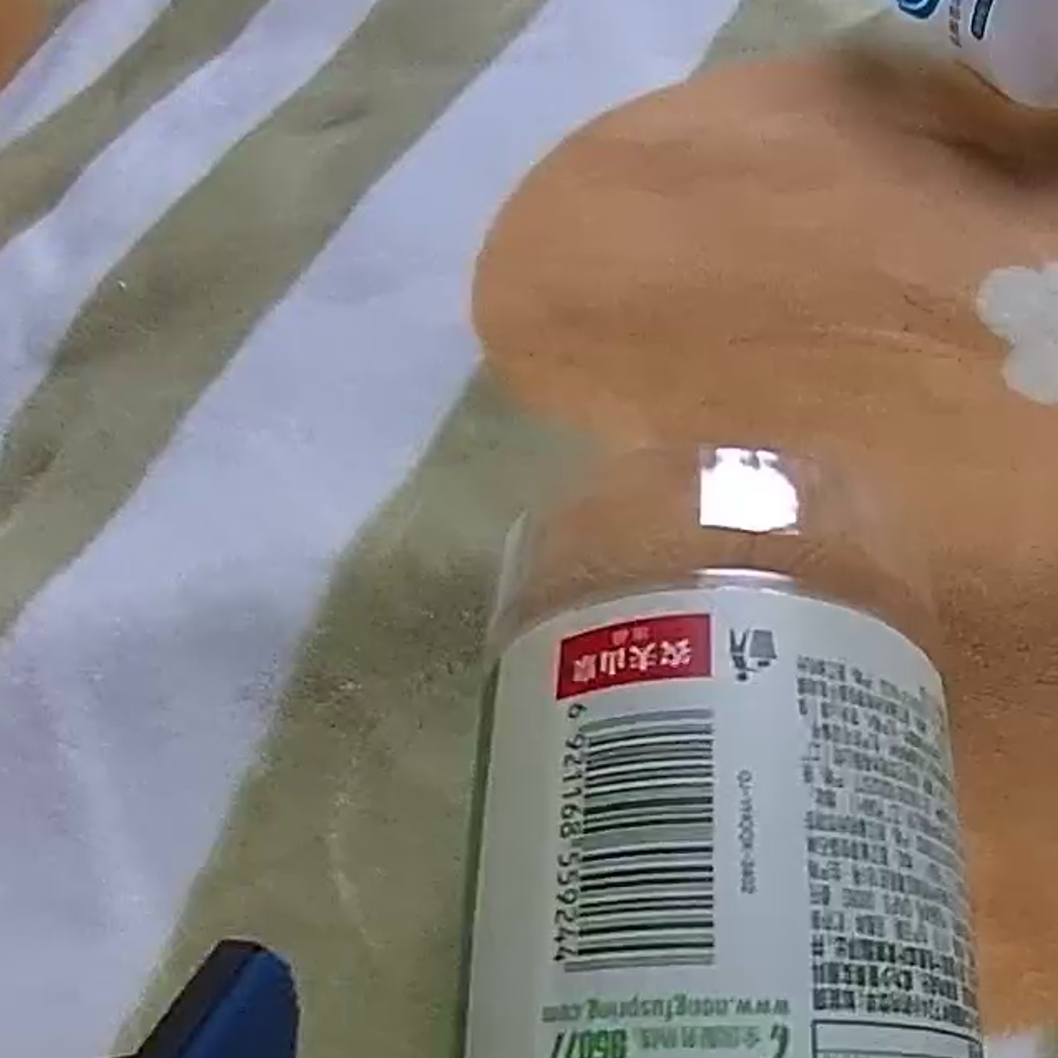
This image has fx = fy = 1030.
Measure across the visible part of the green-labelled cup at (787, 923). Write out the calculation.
Actual span: about 5.3 cm
Edges: (469, 923), (969, 923)
Apparent span = 969 - 469 = 500 px
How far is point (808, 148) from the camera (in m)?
0.236
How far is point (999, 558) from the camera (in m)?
0.171
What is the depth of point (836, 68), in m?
0.254
